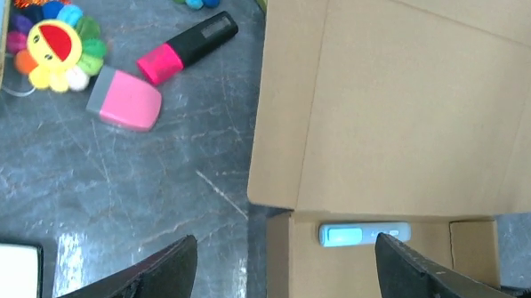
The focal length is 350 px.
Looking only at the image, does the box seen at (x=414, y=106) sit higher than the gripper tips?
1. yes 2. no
1

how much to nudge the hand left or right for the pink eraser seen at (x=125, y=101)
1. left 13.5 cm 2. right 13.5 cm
1

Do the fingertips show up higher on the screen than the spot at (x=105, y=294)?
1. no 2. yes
2

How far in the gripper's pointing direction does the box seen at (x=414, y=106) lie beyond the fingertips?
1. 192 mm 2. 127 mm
1

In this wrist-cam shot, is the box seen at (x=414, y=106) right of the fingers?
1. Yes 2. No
1

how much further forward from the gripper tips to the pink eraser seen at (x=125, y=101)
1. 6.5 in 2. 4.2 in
1

